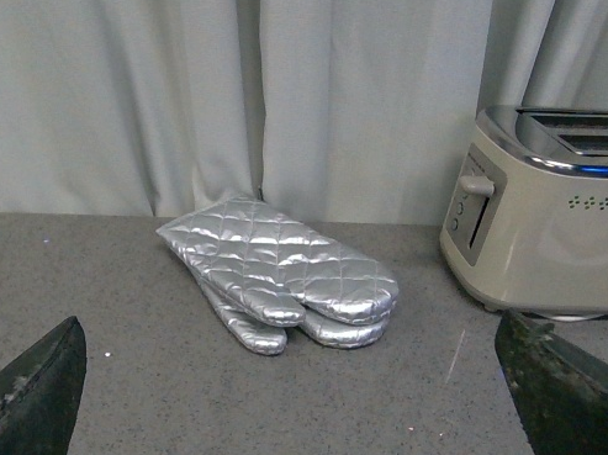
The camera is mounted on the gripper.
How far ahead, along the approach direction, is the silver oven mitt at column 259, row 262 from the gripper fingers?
~0.384 m.

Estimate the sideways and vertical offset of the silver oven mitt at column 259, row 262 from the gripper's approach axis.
0.013 m right, 0.231 m down.

